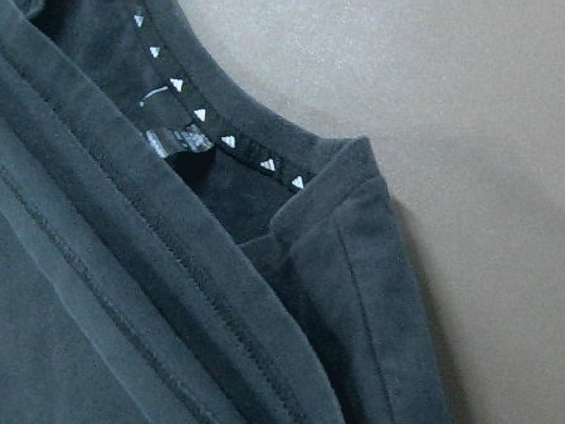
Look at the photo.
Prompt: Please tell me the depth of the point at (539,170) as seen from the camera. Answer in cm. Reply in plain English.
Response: It's 20.2 cm away.

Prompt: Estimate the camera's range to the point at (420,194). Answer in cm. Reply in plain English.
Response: It's about 21.5 cm away.

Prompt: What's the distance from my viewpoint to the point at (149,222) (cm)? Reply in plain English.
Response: About 22.0 cm.

